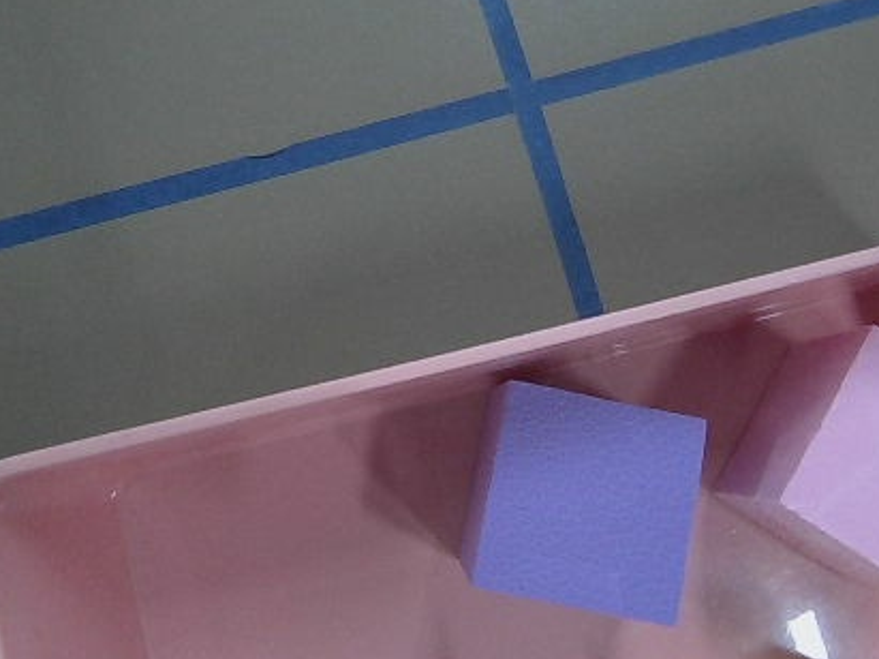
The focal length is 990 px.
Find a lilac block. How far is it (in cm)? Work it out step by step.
Location: (587, 480)
Edge pixels: (565, 605), (606, 402)
Apparent size = √((606 - 565)² + (605 - 402)²) = 207 px
Actual size ≈ 6.1 cm
Distance from the camera = focal length × actual size / apparent size = 990 × 6.1 / 207 = 29.2 cm
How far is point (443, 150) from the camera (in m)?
0.366
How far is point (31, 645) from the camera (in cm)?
25.2
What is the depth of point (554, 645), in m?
0.346
